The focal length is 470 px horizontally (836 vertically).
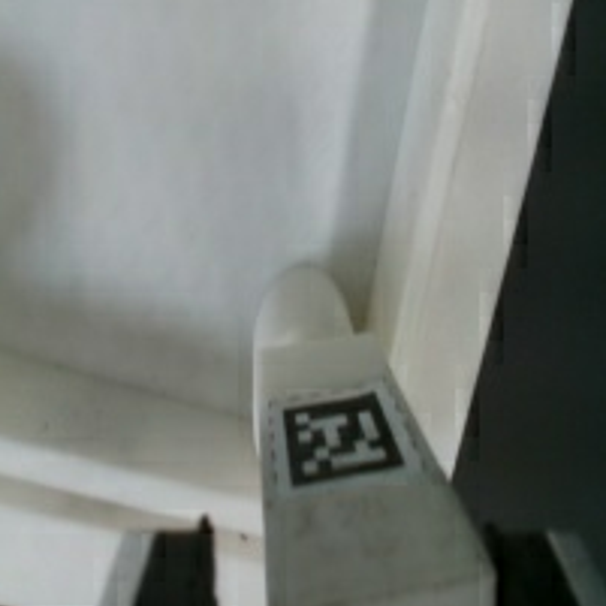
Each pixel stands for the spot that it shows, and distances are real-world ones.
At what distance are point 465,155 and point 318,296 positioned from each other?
4.4 centimetres

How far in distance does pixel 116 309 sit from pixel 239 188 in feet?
0.14

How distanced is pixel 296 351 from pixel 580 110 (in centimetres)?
10.6

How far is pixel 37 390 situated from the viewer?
0.14 m

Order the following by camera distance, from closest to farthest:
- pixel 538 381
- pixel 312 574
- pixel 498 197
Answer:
pixel 312 574 < pixel 498 197 < pixel 538 381

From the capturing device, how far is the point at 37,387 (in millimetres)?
135

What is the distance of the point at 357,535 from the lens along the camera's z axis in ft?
0.23

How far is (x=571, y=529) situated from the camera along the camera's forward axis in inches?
7.45

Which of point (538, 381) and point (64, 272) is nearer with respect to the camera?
point (64, 272)

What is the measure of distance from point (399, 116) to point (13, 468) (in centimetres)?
11.5

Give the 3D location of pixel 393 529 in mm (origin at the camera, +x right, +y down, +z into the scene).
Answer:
(13, 19, 69)

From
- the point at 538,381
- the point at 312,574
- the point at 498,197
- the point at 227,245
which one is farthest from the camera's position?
the point at 538,381

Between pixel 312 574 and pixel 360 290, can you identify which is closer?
pixel 312 574

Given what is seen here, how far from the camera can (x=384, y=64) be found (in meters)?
0.13

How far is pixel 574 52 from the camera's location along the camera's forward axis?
14.6cm

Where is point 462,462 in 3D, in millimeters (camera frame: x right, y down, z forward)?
(59, 33, 175)

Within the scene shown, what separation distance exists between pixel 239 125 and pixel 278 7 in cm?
2.1

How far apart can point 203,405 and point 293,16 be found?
2.81 inches

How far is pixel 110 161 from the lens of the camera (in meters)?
0.13

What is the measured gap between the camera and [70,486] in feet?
0.41

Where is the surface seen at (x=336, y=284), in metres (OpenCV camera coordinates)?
(0.010, -0.003, 0.146)

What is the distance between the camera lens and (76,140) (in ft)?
0.43

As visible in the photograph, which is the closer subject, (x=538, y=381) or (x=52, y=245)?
(x=52, y=245)
